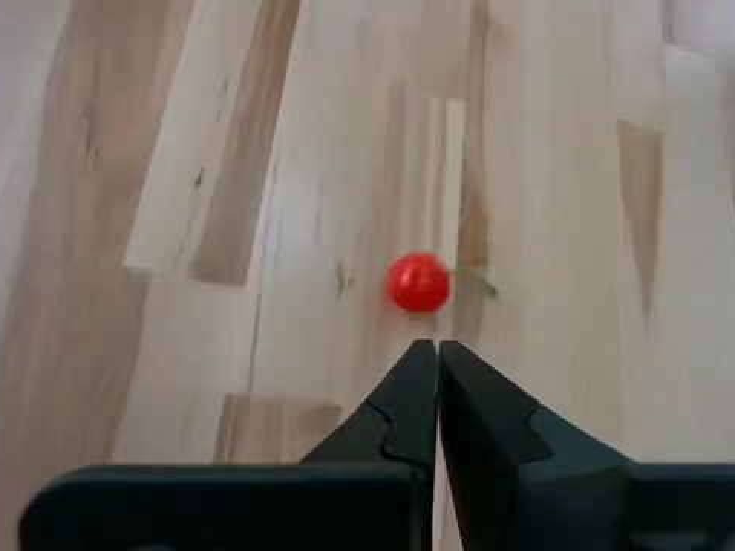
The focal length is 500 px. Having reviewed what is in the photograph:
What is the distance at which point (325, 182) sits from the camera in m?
0.21

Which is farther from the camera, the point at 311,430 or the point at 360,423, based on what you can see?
the point at 311,430

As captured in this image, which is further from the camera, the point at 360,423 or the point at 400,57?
the point at 400,57

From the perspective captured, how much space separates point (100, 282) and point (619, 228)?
23.7 cm

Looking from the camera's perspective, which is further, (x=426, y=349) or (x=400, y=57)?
(x=400, y=57)

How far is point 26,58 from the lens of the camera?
0.639 ft

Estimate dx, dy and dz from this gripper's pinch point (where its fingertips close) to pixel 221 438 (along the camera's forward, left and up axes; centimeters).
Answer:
(6.7, 6.8, -3.7)

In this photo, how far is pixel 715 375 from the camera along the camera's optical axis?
0.24 metres

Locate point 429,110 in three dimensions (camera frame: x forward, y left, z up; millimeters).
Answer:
(238, -30, 79)

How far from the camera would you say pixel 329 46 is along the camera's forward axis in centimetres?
23.3

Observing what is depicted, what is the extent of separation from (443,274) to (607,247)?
0.10 meters

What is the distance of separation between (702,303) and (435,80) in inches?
7.18

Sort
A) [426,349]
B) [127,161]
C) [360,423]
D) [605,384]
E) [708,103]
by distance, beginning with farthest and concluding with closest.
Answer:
[708,103] > [605,384] > [127,161] > [426,349] > [360,423]

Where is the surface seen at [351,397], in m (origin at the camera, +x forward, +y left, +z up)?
(0.191, 0.006, -0.047)

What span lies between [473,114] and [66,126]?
0.17 m

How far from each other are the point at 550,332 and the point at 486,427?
0.554 ft

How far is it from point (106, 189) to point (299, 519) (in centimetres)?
18.5

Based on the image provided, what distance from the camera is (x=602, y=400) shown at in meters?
0.22

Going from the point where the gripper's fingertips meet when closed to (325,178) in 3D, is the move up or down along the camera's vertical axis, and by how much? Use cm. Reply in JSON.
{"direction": "up", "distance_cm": 6.2}

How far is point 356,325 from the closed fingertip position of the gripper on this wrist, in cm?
9.3

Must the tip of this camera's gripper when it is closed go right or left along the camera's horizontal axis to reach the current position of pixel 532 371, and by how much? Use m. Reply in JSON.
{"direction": "right", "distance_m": 0.056}

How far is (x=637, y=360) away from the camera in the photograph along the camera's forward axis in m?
0.23

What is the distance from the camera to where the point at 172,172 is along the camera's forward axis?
0.647 feet

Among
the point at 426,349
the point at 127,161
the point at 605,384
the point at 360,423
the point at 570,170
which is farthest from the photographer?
the point at 570,170

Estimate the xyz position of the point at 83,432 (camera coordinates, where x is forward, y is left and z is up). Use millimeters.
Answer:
(166, 92, -51)

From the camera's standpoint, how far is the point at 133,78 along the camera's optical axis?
20.4 centimetres

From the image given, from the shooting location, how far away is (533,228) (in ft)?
0.77
